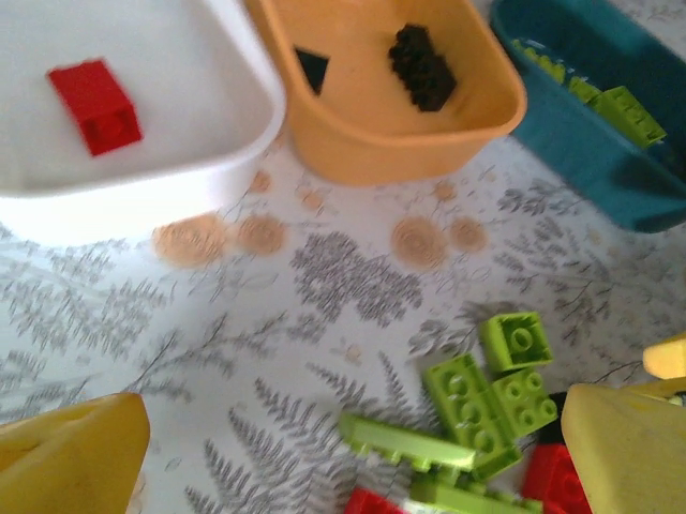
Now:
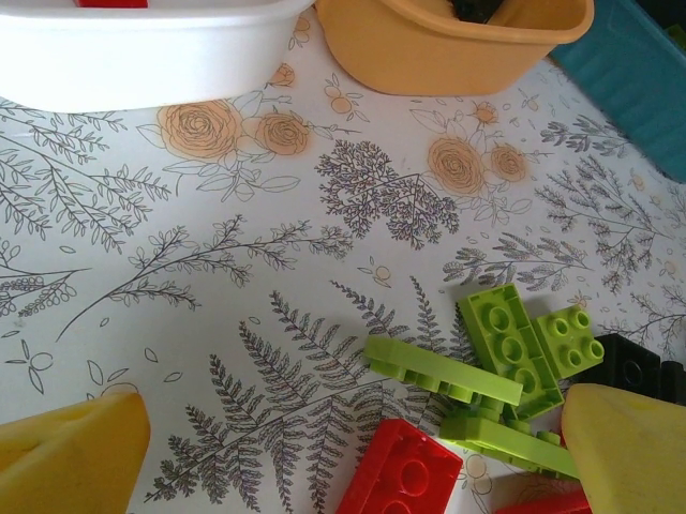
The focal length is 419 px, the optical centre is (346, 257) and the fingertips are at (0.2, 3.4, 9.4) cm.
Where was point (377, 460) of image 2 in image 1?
out of view
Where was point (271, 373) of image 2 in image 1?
[257, 452]
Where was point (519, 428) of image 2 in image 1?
[475, 491]
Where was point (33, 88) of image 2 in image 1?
[54, 230]
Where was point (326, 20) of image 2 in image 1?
[294, 132]
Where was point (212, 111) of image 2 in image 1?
[200, 223]
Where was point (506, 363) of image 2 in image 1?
[467, 426]
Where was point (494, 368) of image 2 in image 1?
[454, 434]
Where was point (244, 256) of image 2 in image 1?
[231, 349]
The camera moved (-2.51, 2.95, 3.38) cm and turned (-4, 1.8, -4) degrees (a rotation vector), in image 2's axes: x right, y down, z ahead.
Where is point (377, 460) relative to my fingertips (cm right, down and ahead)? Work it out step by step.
Match in image 1: out of view, so can't triangulate
Depth by eye ≈ 15.9 cm
Right of the camera = (x − centre x) × depth ÷ focal length = (377 − 346) × 15.9 ÷ 419 = 1.2 cm
Down from the camera = (y − centre y) × depth ÷ focal length = (460 − 257) × 15.9 ÷ 419 = 7.7 cm
Offset = (right, down, depth) − fingertips = (1.2, 7.7, 15.9) − (0.2, 3.4, 9.4) = (1.0, 4.3, 6.5) cm
If I closed now, would that point be between the fingertips? no
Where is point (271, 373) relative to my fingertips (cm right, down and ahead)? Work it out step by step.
Match in image 1: (257, 452)
Lens distortion: small
Corrected for the turn = (257, 452) rotated by (4, -1.8, 4) degrees = (234, 412)
Parallax in y = 412 − 373 = 39 px
Pixels from centre = 412 − 257 = 155 px
Depth = (focal length × move down − pixels from centre × move ahead) ÷ parallax = (419 × 2.95 − 155 × 3.38) ÷ 39 = (1236.05 − 523.9) ÷ 39 = 712.15 ÷ 39 = 18.3 cm
Right of the camera = (x − centre x) × depth ÷ focal length = (271 − 346) × 18.3 ÷ 419 = -3.3 cm
Down from the camera = (y − centre y) × depth ÷ focal length = (373 − 257) × 18.3 ÷ 419 = 5.1 cm
Offset = (right, down, depth) − fingertips = (-3.3, 5.1, 18.3) − (0.2, 3.4, 9.4) = (-3.5, 1.7, 8.9) cm
If I closed now, would that point be between the fingertips? no
